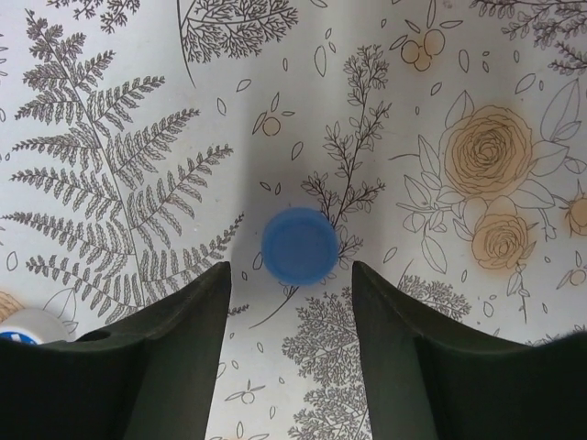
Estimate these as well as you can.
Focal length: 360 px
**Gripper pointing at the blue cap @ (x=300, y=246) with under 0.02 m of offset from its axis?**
yes

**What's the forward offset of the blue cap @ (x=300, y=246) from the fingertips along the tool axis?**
About 0.008 m.

